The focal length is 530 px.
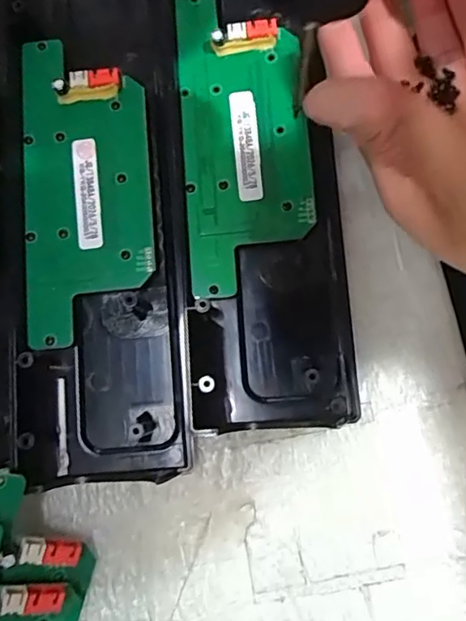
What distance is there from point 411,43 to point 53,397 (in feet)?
0.654

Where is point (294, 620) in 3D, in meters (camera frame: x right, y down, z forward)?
(0.024, 0.122, 0.215)

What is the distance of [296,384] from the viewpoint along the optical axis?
8.72 inches

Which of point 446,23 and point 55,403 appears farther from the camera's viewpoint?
point 55,403

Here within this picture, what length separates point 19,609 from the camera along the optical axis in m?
0.193

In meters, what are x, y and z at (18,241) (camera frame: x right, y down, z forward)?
(-0.091, -0.029, 0.227)

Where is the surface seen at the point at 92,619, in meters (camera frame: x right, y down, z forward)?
(-0.056, 0.123, 0.218)

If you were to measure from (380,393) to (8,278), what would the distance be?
163 mm

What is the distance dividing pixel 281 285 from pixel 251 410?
0.053m

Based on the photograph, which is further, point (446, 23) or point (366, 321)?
point (366, 321)

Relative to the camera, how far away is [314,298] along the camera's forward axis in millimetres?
226

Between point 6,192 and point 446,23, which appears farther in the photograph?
point 6,192

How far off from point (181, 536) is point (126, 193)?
0.143m

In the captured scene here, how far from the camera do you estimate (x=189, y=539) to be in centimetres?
21.9

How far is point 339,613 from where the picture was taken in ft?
0.699

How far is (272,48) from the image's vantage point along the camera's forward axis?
23.0 centimetres

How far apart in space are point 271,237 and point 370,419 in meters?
0.086

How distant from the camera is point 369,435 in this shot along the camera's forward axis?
22.0 cm

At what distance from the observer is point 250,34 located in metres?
0.228

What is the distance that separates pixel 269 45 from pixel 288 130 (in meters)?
0.040

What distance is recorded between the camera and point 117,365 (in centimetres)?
22.8
